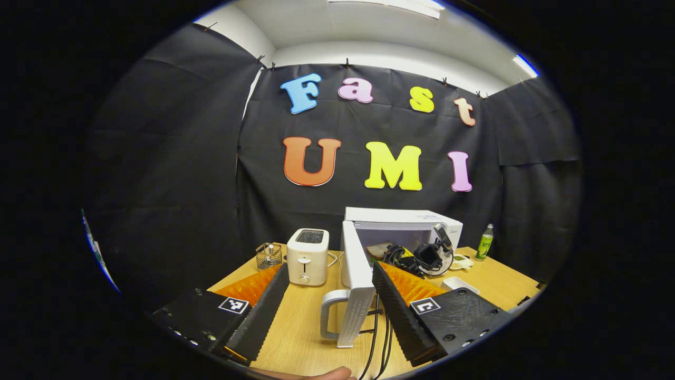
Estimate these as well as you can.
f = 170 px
Euclidean the surface at (x=454, y=226)–the light wooden table seen at (x=311, y=317) (mm): 536
the light wooden table seen at (x=311, y=317) depth (mm): 309
lens-to-surface at (x=454, y=226) distance (mm): 459
the surface at (x=442, y=110) camera distance (mm): 886
the surface at (x=322, y=182) distance from lens (mm): 906
proximity winner the surface at (x=348, y=235) vs the surface at (x=311, y=209): surface at (x=348, y=235)
the surface at (x=281, y=178) depth estimate (mm): 892
